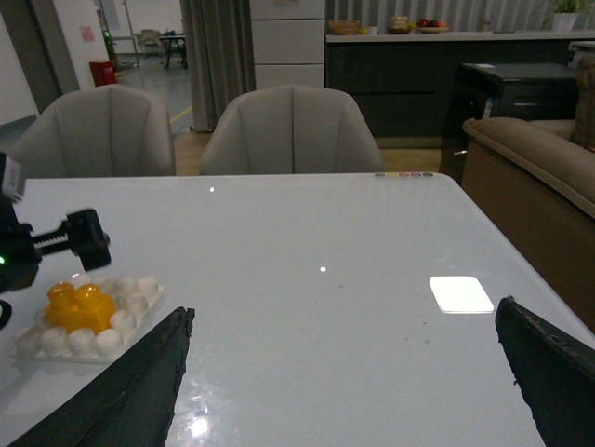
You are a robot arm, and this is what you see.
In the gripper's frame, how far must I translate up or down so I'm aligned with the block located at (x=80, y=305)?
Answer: 21.1 centimetres down
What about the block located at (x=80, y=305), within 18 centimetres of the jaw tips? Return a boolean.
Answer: false
